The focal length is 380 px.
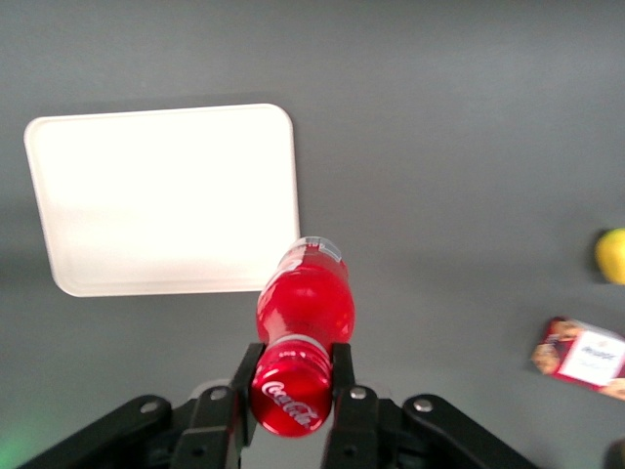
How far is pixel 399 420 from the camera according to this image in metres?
0.104

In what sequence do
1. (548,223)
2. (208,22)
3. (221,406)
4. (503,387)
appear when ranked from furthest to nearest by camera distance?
(503,387), (548,223), (208,22), (221,406)

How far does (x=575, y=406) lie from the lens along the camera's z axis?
60.9cm

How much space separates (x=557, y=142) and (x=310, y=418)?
21.57 inches

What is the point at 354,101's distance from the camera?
0.511 meters

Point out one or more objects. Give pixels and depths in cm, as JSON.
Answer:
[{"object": "bottle", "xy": [305, 303], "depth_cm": 18.4}]

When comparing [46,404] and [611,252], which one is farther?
[46,404]

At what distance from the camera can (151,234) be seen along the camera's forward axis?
0.556m

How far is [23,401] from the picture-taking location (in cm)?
62.6

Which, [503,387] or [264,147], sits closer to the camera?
[264,147]

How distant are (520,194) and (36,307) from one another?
2.476 feet

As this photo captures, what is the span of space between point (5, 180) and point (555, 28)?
2.595ft

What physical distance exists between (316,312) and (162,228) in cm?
43.8

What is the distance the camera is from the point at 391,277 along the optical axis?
22.26 inches

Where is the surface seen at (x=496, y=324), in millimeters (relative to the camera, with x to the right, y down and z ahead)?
(278, 139, 580)

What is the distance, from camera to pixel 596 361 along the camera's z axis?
1.784 feet

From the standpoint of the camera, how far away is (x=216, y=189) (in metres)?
0.539

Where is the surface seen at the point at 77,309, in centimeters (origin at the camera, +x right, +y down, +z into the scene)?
(-37.7, 11.7, 58.7)
